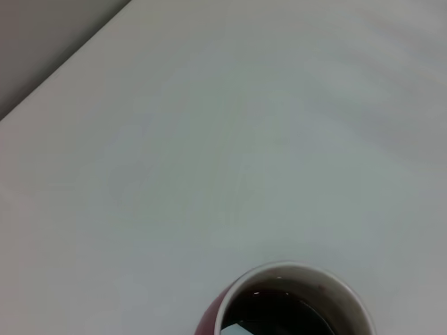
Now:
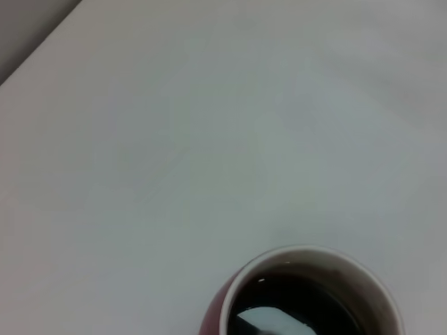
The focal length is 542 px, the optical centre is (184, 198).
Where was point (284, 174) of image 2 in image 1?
[276, 199]
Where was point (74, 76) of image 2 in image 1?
[88, 98]
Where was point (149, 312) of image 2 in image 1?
[148, 318]
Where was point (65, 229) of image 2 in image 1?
[74, 238]
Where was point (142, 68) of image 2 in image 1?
[151, 95]
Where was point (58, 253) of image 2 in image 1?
[66, 260]
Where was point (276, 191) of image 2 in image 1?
[268, 214]
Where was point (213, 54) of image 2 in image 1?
[217, 86]
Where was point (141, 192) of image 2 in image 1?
[145, 208]
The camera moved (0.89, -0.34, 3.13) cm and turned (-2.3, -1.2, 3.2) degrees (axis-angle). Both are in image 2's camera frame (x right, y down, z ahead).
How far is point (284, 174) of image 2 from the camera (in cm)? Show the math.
Match in image 1: (276, 199)
Lens distortion: small
Corrected for the turn = (276, 199) rotated by (2.3, 1.2, -3.2) degrees = (287, 172)
Parallax in x = 287 − 284 = 3 px, too small to triangulate
Depth by eye ≈ 36.2 cm
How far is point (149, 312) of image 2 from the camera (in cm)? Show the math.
Match in image 1: (148, 318)
Lens distortion: small
Corrected for the turn = (148, 318) rotated by (2.3, 1.2, -3.2) degrees = (166, 297)
Parallax in x = 166 − 149 = 17 px
Pixels from centre = 166 − 184 = -18 px
Depth = (focal length × move right − pixels from centre × move ahead) / parallax = (542 × 0.89 − (-18) × 3.13) / 17 = (482.38 − (-56.34)) / 17 = 538.72 / 17 = 31.7 cm
